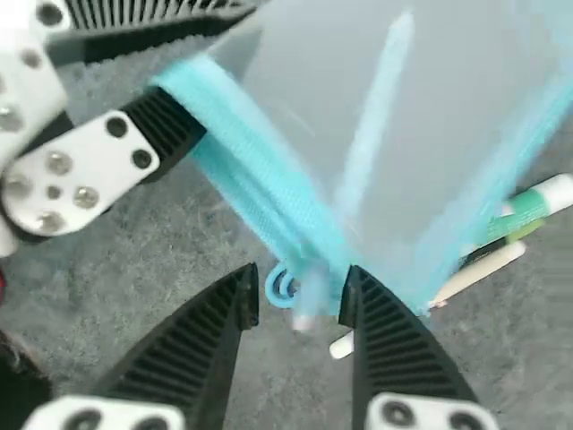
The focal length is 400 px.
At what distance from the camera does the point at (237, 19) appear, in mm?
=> Approximately 172 mm.
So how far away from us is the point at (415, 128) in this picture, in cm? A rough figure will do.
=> Maybe 24 cm.
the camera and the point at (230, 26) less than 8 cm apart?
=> No
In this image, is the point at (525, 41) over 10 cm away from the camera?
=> Yes
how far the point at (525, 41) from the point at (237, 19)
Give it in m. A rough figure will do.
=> My estimate is 0.18 m.
